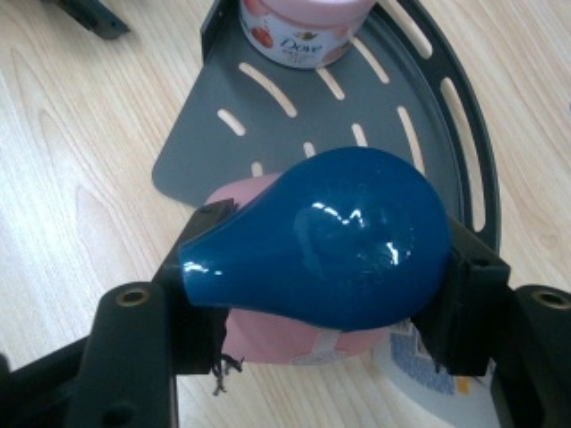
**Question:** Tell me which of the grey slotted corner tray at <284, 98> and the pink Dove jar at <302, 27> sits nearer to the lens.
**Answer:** The pink Dove jar

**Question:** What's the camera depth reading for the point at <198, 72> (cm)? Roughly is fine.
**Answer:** 28 cm

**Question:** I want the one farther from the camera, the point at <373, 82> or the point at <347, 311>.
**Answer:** The point at <373, 82>

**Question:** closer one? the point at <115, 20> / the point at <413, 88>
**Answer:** The point at <115, 20>

